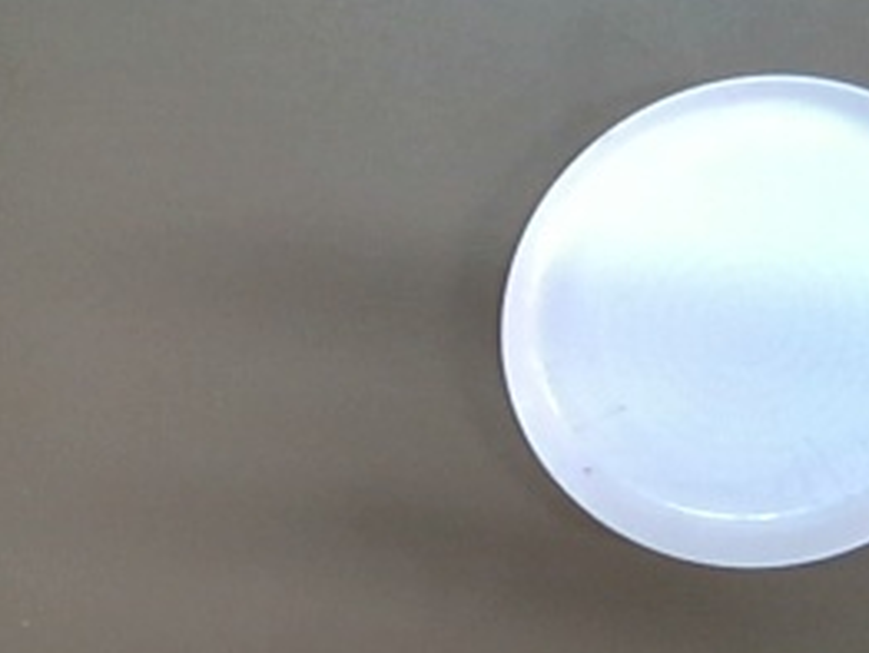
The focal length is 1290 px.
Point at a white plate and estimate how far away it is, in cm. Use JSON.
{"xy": [767, 326], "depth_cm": 48.4}
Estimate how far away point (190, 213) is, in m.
0.528
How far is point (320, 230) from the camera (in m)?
0.518
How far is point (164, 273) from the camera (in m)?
0.538
